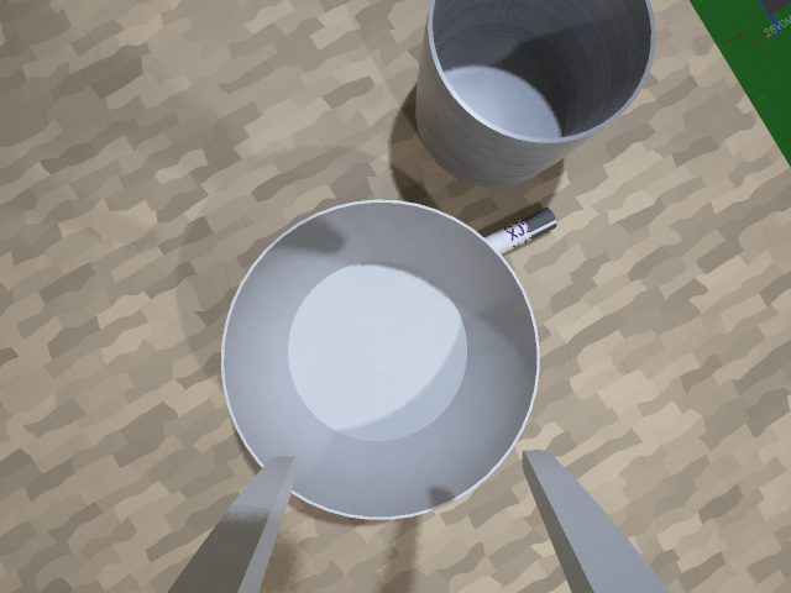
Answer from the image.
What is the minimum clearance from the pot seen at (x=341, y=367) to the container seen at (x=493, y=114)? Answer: About 4 centimetres.
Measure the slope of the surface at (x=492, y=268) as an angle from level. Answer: About 80 degrees.
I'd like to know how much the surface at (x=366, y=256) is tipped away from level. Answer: About 63 degrees.
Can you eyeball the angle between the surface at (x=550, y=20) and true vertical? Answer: About 3 degrees.
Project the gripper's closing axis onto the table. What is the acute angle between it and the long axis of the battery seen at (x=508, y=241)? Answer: About 25 degrees.
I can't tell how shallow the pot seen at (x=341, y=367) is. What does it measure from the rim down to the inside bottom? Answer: About 7 centimetres.
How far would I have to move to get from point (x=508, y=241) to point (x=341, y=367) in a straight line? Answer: About 13 centimetres.
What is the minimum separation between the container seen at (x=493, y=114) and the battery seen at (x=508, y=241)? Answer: About 2 centimetres.
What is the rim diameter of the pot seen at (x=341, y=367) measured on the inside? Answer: About 15 centimetres.
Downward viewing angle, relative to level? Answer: About 85 degrees.
